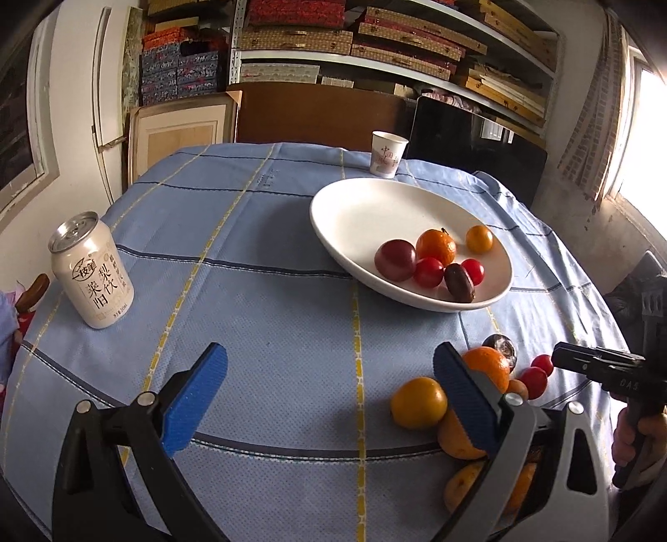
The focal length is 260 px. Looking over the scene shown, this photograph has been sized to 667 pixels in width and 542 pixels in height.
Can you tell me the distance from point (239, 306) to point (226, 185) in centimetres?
25.3

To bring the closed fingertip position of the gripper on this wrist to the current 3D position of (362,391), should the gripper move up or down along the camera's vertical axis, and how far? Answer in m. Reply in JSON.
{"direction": "down", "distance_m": 0.049}

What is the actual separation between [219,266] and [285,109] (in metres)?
1.147

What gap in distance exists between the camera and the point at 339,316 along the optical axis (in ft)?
0.717

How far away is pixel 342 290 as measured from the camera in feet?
0.789

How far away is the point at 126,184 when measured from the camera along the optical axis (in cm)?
107.2

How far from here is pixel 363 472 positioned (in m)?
0.126

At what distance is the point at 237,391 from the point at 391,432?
0.110 metres

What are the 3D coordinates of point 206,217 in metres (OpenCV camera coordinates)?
(-0.159, -0.075, 0.300)

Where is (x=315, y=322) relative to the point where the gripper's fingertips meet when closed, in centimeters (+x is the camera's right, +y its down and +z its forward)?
(-1.1, 0.5, 8.0)

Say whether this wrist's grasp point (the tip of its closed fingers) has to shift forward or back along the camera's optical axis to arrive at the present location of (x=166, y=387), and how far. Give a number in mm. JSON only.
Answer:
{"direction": "back", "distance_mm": 60}

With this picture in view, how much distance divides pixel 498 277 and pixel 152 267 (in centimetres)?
38.4

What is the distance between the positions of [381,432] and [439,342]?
10.0cm

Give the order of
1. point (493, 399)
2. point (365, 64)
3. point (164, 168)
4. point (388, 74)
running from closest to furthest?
point (493, 399)
point (164, 168)
point (365, 64)
point (388, 74)

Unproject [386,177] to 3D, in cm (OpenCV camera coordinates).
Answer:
(11.5, -19.8, 48.5)

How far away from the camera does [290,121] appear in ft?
3.584

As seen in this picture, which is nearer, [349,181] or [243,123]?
[349,181]

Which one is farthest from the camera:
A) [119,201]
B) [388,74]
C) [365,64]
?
[388,74]

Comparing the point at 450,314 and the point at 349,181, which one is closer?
the point at 450,314

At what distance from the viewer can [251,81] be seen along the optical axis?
0.968m

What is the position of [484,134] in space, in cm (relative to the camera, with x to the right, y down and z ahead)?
(83.3, -75.8, 104.7)

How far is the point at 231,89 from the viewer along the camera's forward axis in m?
0.963

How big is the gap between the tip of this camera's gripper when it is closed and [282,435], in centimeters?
7.5

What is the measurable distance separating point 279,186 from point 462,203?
0.359m

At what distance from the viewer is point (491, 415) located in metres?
0.061

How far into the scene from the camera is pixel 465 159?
114.5cm

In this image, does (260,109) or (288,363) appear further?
(260,109)
